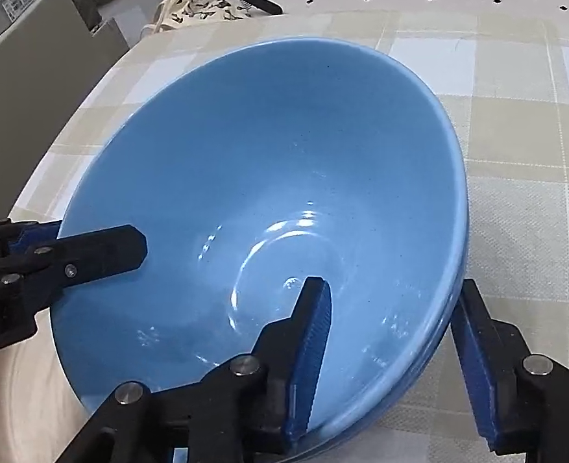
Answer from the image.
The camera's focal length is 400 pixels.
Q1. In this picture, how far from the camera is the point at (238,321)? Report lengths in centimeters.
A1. 20

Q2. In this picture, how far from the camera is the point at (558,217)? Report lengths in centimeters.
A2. 18

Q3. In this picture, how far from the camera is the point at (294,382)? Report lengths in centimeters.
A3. 8

